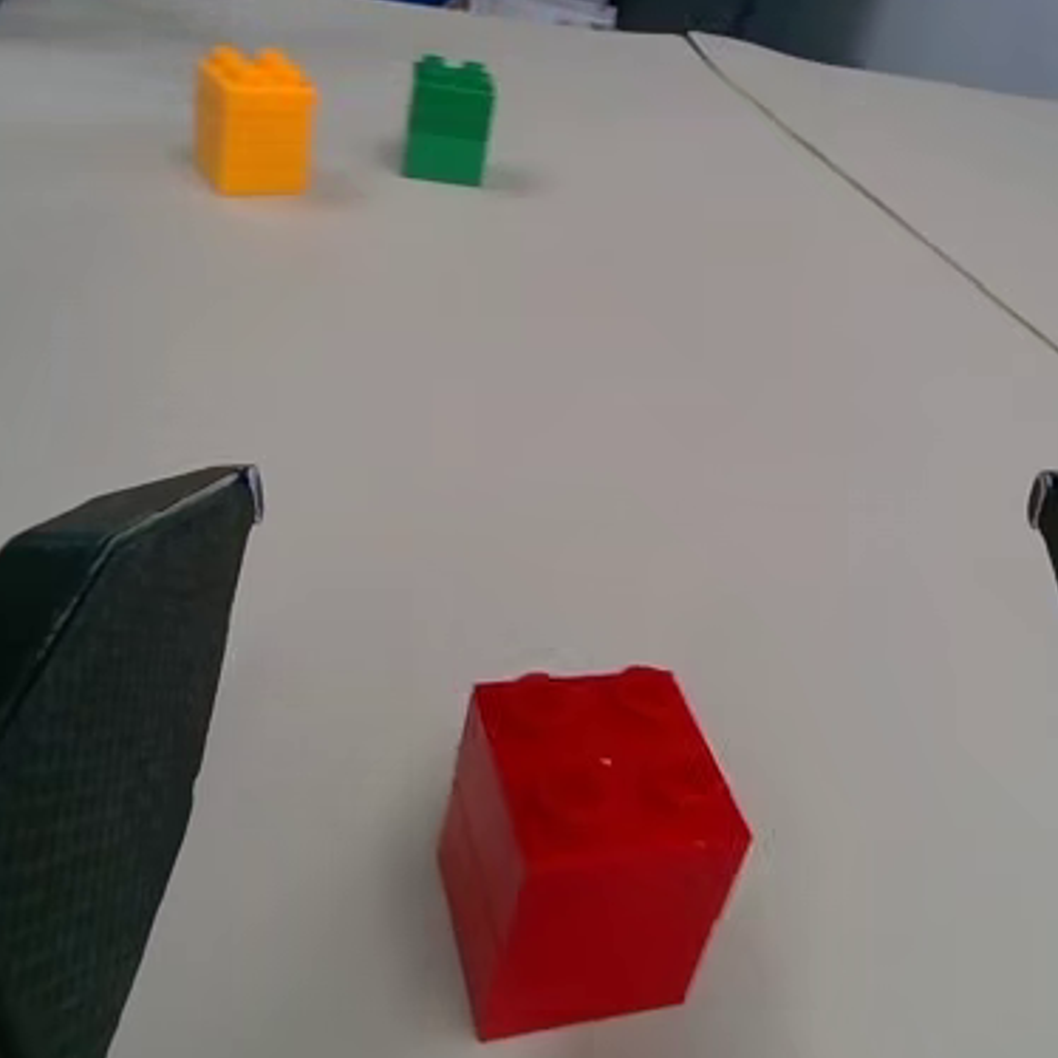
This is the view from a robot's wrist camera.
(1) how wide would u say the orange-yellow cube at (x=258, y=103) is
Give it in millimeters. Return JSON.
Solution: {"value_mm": 37}
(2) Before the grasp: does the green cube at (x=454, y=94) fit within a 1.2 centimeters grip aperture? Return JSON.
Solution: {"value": false}
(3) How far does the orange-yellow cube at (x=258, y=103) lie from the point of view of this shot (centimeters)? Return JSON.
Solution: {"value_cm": 35.5}
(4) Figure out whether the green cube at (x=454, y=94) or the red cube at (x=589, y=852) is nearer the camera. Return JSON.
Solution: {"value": "red cube"}
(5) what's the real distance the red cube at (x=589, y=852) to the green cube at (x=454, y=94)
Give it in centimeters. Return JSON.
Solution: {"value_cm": 32.3}
